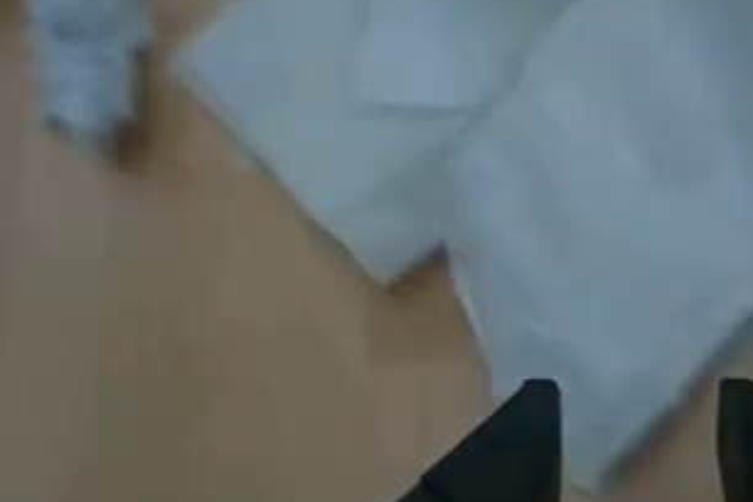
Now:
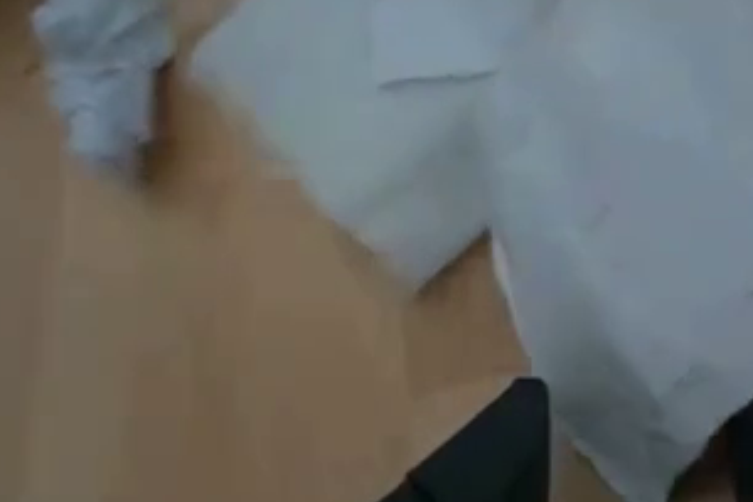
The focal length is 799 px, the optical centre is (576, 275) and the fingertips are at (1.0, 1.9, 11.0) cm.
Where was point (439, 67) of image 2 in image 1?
[415, 97]
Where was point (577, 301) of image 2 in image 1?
[534, 318]
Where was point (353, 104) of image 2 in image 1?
[336, 121]
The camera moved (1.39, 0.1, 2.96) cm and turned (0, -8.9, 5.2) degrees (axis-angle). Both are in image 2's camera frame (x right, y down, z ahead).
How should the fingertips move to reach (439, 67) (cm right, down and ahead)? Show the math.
In image 1: (415, 97)
Lens distortion: small
Corrected for the turn = (415, 97) rotated by (0, 8.9, -5.2) degrees = (526, 110)
Disparity in x = 526 - 439 = 87 px
Pixels from centre = 526 - 576 = -50 px
Depth = (focal length * move right - pixels from centre * move ahead) / disparity = (799 * 1.39 - (-50) * 2.96) / 87 = (1110.61 - (-148)) / 87 = 1258.61 / 87 = 14.5 cm
Right of the camera = (x - centre x) * depth / focal length = (439 - 576) * 14.5 / 799 = -2.5 cm
Down from the camera = (y - centre y) * depth / focal length = (67 - 275) * 14.5 / 799 = -3.8 cm
Offset = (right, down, depth) - fingertips = (-2.5, -3.8, 14.5) - (1.0, 1.9, 11.0) = (-3.5, -5.7, 3.5) cm
Would the fingertips close on that exact spot? no
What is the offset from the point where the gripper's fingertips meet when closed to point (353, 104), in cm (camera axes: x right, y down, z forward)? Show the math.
In image 1: (336, 121)
Lens distortion: small
Corrected for the turn = (336, 121) rotated by (0, 8.9, -5.2) degrees = (454, 142)
Disparity in x = 454 - 353 = 101 px
Pixels from centre = 454 - 576 = -122 px
Depth = (focal length * move right - pixels from centre * move ahead) / disparity = (799 * 1.39 - (-122) * 2.96) / 101 = (1110.61 - (-361.12)) / 101 = 1471.73 / 101 = 14.6 cm
Right of the camera = (x - centre x) * depth / focal length = (353 - 576) * 14.6 / 799 = -4.1 cm
Down from the camera = (y - centre y) * depth / focal length = (104 - 275) * 14.6 / 799 = -3.1 cm
Offset = (right, down, depth) - fingertips = (-4.1, -3.1, 14.6) - (1.0, 1.9, 11.0) = (-5.1, -5.0, 3.6) cm
Would the fingertips close on that exact spot? no
